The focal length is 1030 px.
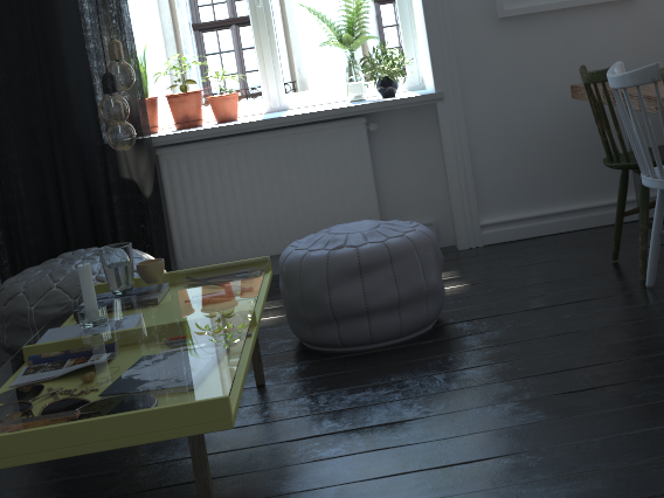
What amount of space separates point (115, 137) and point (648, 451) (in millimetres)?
1525

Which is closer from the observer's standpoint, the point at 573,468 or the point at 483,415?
the point at 573,468

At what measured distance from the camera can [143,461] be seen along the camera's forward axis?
2970mm

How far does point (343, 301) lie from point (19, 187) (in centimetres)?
193

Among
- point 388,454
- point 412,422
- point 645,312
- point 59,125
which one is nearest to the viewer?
point 388,454

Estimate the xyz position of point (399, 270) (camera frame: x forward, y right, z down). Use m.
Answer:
(3.59, 0.23, 0.07)

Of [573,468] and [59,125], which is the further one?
[59,125]

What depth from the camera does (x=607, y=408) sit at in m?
2.75

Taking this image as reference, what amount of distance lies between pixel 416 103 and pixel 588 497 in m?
2.84

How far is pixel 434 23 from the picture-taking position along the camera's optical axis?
187 inches

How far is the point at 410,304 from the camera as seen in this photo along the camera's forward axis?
143 inches

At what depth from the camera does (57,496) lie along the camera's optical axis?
111 inches

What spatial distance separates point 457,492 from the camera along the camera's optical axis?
2413 mm

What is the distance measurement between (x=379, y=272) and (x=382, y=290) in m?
0.06

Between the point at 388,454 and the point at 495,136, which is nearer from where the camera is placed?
the point at 388,454

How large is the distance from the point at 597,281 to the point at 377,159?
1.43 metres

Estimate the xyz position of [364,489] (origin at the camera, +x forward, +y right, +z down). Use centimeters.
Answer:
(252, 8, 56)

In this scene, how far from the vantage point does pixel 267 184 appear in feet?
16.2

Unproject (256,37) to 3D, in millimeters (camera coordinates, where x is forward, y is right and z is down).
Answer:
(5258, -390, -1085)

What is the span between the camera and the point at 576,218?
4.94 meters

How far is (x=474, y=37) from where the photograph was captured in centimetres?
480

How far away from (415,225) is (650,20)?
1.86 m

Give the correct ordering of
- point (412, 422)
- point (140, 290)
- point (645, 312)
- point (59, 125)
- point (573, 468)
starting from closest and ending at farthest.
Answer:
point (573, 468), point (412, 422), point (645, 312), point (59, 125), point (140, 290)
